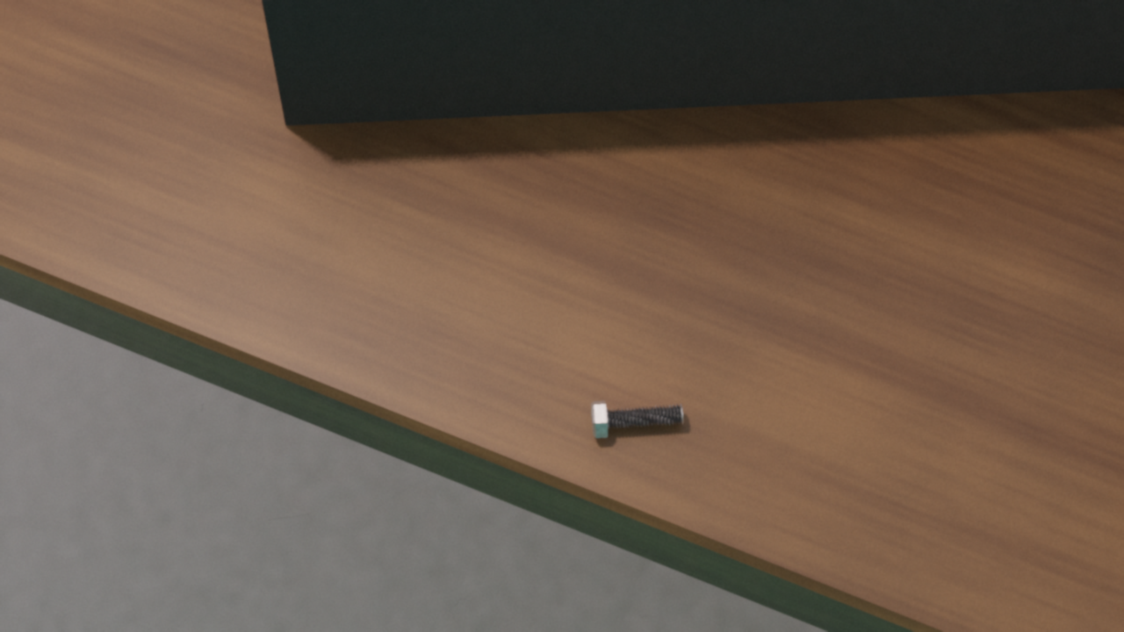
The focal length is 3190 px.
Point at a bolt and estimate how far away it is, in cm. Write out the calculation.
Position in the image: (631, 417)
Endpoints: (592, 419), (682, 419)
Size in pixels = 682 - 592 = 90 px
Real size ≈ 2.1 cm
Distance from the camera = focal length × real size / size in pixels = 3190 × 2.1 / 90 = 74.4 cm
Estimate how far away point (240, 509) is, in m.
1.37
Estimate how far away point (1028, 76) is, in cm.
76.4
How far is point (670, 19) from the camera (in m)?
0.73
